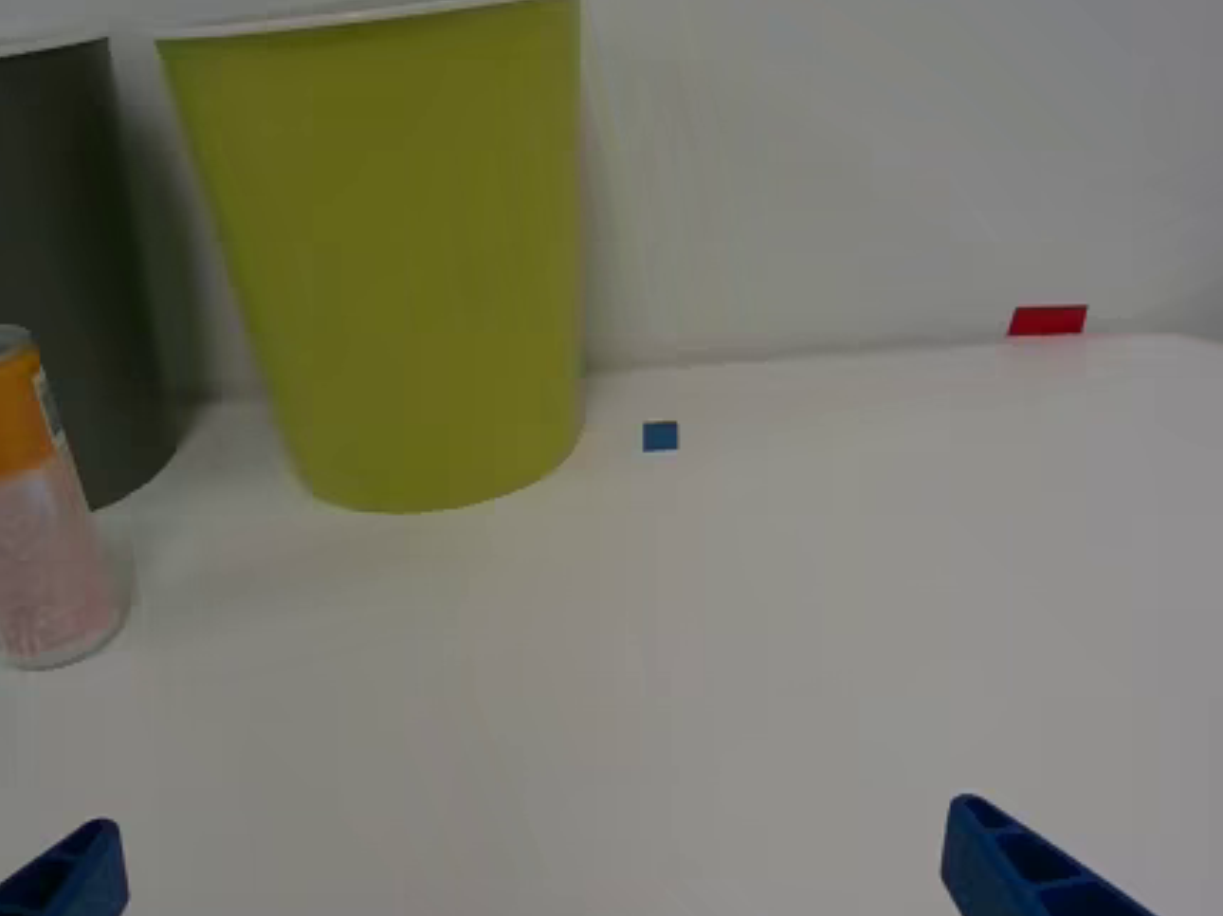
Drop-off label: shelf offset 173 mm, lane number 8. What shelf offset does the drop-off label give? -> 173 mm
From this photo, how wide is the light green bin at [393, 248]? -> The real width of the light green bin at [393, 248] is roughly 17.4 cm.
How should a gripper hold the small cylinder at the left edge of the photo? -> Gently around its sides, keeping it level
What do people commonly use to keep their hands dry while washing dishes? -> Rubber gloves
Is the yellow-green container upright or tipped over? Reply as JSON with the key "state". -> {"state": "upright"}
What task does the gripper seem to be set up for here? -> Probably sorting items into bins
